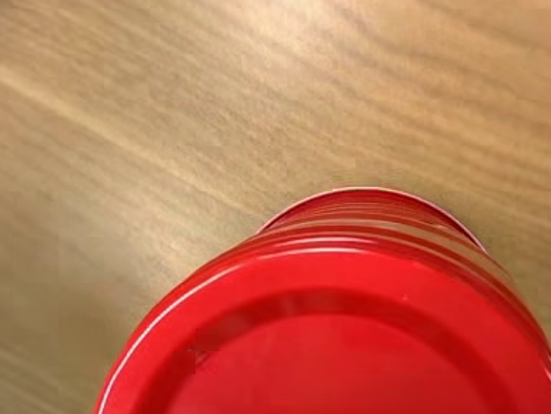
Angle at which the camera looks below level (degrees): 79
